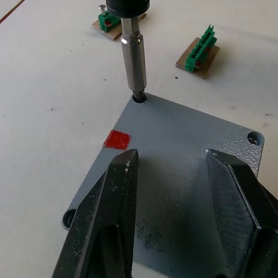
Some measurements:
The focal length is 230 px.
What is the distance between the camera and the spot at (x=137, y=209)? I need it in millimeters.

91 millimeters

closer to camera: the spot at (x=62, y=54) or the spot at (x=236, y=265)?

the spot at (x=236, y=265)

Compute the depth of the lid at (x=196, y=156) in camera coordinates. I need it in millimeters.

101 millimeters

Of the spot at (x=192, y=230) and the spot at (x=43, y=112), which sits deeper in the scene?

the spot at (x=43, y=112)

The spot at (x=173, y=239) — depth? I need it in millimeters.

86 millimeters

